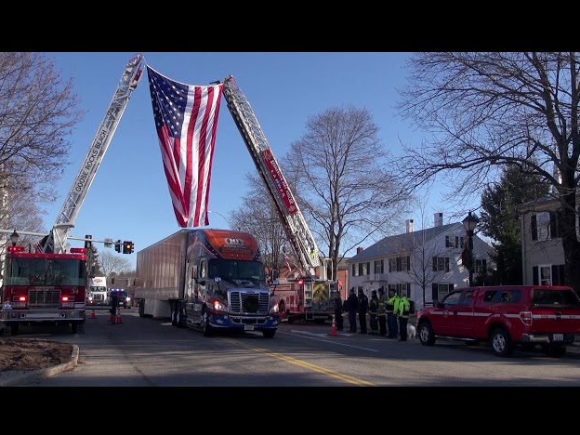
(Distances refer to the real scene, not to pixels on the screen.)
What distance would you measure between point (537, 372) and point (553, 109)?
34.2 ft

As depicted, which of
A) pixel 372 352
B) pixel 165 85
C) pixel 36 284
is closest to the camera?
pixel 372 352

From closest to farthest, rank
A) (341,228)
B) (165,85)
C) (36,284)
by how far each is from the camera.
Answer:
(36,284) < (165,85) < (341,228)

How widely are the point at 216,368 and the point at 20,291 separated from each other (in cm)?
1036

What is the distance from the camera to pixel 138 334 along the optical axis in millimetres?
22184

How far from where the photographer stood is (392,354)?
1627 cm

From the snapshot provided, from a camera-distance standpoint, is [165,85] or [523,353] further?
[165,85]

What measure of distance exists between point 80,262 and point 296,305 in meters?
12.4

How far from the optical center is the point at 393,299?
21272 mm

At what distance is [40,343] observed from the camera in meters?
16.8

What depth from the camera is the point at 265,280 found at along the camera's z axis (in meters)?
21.8

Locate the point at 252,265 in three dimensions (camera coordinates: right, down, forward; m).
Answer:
(-1.34, 1.70, 21.77)

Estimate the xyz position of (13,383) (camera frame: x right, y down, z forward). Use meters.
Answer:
(-4.67, 2.80, 10.36)

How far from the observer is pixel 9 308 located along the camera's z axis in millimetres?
19861

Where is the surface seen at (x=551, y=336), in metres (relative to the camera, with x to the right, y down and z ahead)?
(6.73, 3.07, 15.71)

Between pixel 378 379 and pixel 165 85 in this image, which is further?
pixel 165 85

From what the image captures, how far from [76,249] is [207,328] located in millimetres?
5636

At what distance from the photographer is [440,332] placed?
62.1 ft

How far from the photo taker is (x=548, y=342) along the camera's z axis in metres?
15.7

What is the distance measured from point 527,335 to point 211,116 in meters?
18.7

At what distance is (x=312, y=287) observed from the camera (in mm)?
30125

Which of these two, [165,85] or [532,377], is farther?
[165,85]

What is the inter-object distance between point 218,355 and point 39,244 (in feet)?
41.5
